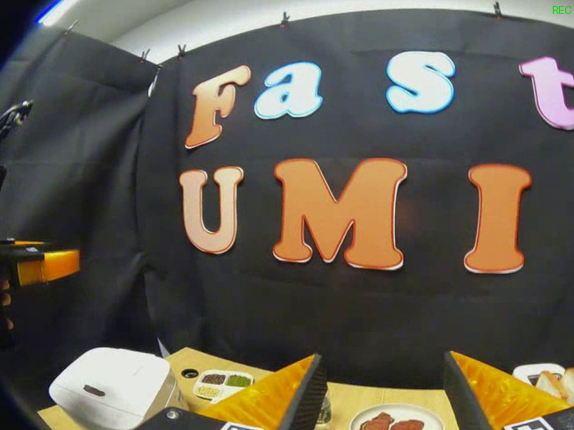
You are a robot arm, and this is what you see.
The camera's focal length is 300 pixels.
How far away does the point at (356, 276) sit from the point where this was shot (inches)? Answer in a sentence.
Measured from the camera, the point at (356, 276) is 29.9 in away.
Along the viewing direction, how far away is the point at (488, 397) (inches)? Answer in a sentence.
Measured from the camera, the point at (488, 397) is 2.8 in away.
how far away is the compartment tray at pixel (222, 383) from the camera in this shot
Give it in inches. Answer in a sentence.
Relative to the camera, the compartment tray at pixel (222, 383) sits at a depth of 26.7 in.
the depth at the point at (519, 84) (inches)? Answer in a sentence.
Along the camera's viewing axis, the point at (519, 84) is 23.3 in out.
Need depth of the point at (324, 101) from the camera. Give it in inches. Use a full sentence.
The distance between the camera and the point at (324, 101) comes out to 32.9 in.
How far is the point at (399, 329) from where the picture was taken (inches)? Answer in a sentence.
The point at (399, 329) lies at roughly 27.7 in from the camera.
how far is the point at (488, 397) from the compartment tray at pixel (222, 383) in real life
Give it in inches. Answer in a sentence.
The compartment tray at pixel (222, 383) and the point at (488, 397) sit about 31.5 in from each other.
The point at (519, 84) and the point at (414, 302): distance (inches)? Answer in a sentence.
The actual distance between the point at (519, 84) and the point at (414, 302) is close to 32.6 in.
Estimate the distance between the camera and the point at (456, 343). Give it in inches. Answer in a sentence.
In this image, the depth of the point at (456, 343) is roughly 24.8 in.
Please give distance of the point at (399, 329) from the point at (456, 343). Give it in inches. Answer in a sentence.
The straight-line distance between the point at (399, 329) and the point at (456, 343) is 6.8 in.
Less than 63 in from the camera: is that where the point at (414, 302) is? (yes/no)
yes
